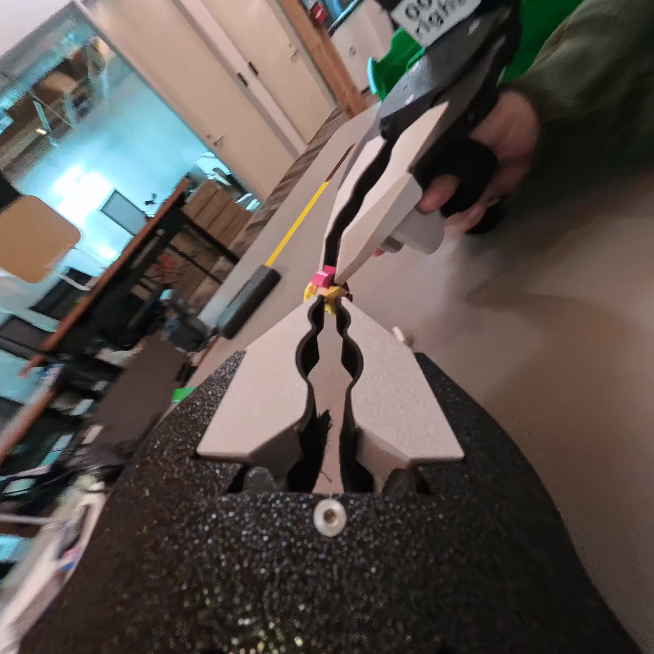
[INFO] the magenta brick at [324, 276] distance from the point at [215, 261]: 4.20 m.
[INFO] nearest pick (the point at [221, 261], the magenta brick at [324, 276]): The magenta brick at [324, 276].
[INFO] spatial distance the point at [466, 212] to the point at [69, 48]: 4.56 m.
